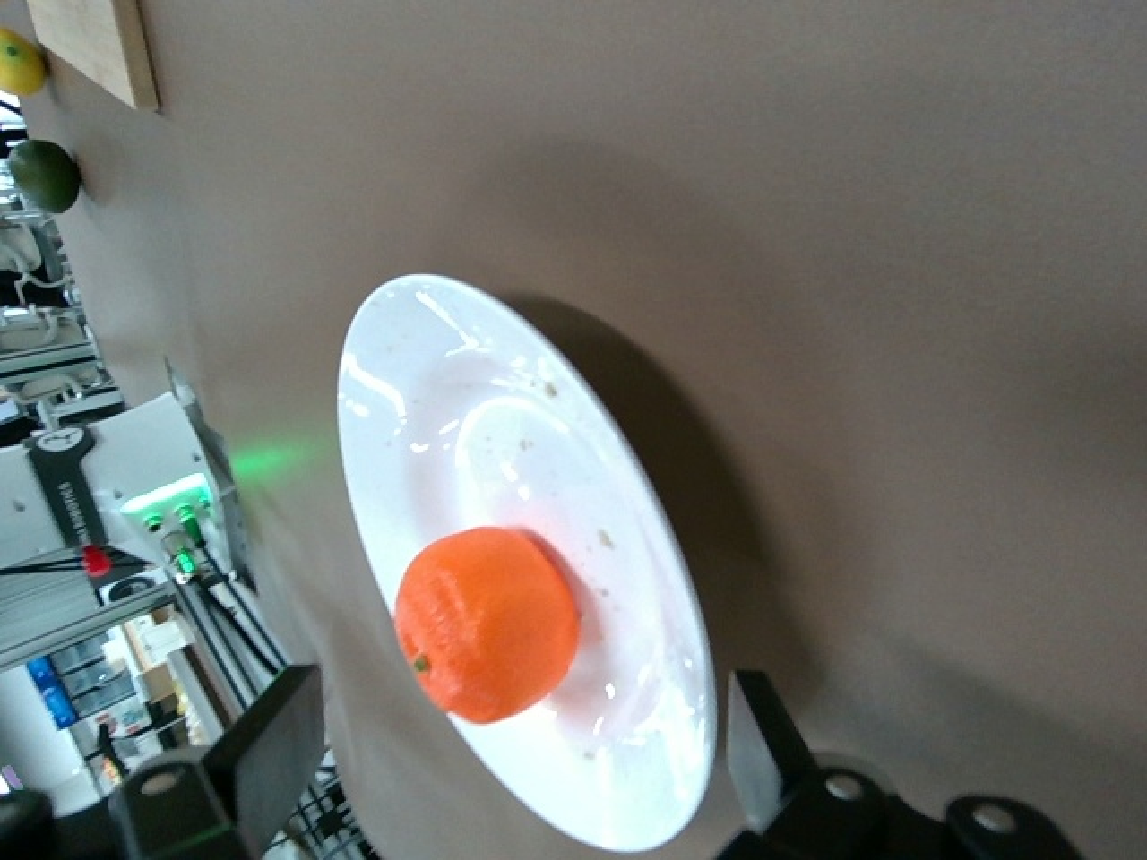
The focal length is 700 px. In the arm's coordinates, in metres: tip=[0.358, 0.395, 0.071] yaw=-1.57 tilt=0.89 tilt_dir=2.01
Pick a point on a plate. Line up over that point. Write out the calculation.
Plate: pixel (472, 425)
Spot straight below the gripper: (724, 557)
Error right in the image: about -0.121 m
Error up in the image: about 0.005 m
Image right, in the arm's axes = (cos(yaw), sin(yaw)) = (cos(-1.57), sin(-1.57)) = (0.001, -1.000)
Image up, in the arm's axes = (-sin(yaw), cos(yaw)) = (1.000, 0.001)
Move = error right * image right + error up * image up = -0.121 * (0.001, -1.000) + 0.005 * (1.000, 0.001) = (0.005, 0.121) m
New position = tip + move = (0.358, 0.395) + (0.005, 0.121) = (0.363, 0.516) m
Distance to move = sqrt(0.005^2 + 0.121^2) = 0.121 m
Lined up before moving (within 0.02 m)? 0.121 >= 0.02, so no
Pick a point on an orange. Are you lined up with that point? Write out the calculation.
Orange: pixel (488, 626)
Spot straight below the gripper: (724, 557)
Error right in the image: about -0.063 m
Error up in the image: about -0.040 m
Image right, in the arm's axes = (cos(yaw), sin(yaw)) = (cos(-1.57), sin(-1.57)) = (0.001, -1.000)
Image up, in the arm's axes = (-sin(yaw), cos(yaw)) = (1.000, 0.001)
Move = error right * image right + error up * image up = -0.063 * (0.001, -1.000) + (-0.040) * (1.000, 0.001) = (-0.040, 0.063) m
New position = tip + move = (0.358, 0.395) + (-0.040, 0.063) = (0.318, 0.458) m
Distance to move = sqrt((-0.040)^2 + 0.063^2) = 0.075 m
Lined up (within 0.02 m)? 0.075 >= 0.02, so no
